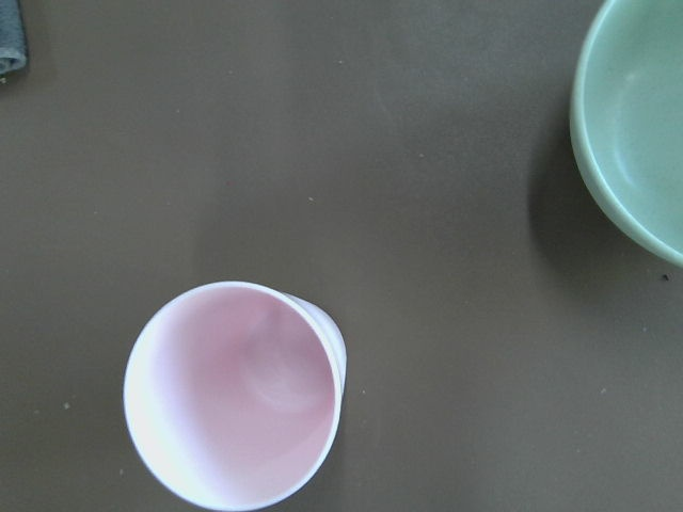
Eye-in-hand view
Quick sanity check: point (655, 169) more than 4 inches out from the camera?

yep

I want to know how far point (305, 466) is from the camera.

Looks like 6.8 inches.

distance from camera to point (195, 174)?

10.3 inches, roughly.

